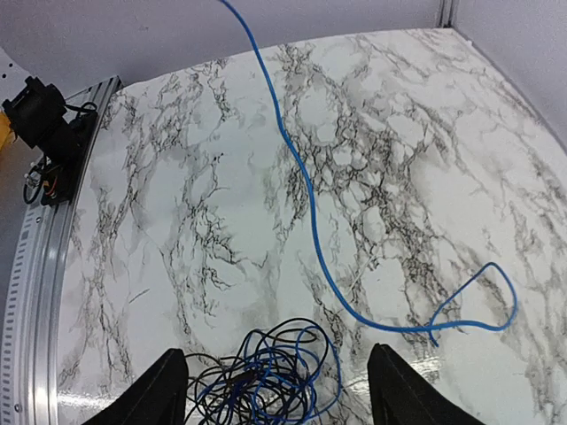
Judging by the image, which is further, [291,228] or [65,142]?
[65,142]

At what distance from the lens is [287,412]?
21.3 centimetres

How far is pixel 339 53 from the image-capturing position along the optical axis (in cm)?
45.8

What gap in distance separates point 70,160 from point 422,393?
1.702ft

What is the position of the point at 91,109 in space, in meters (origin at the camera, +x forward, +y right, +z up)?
(0.496, -0.357, 0.195)

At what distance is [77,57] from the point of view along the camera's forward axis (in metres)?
0.496

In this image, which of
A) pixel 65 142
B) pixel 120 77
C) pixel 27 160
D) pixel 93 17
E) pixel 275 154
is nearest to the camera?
pixel 275 154

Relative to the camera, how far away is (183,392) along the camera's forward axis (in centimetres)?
9.3

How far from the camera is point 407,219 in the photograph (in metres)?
0.289

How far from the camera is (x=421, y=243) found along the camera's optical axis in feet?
0.897

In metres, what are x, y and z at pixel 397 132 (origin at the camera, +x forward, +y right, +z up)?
(0.350, 0.149, 0.096)

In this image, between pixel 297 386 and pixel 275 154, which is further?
pixel 275 154

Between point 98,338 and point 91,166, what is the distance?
0.267 m

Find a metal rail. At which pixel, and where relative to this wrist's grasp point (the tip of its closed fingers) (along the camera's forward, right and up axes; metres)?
[40, 257], offset (0.242, -0.331, -0.014)

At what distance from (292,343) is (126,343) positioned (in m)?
0.167

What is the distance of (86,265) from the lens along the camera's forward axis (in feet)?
1.040

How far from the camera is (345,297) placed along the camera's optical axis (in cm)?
26.0

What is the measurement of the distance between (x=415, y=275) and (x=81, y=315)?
0.355 meters
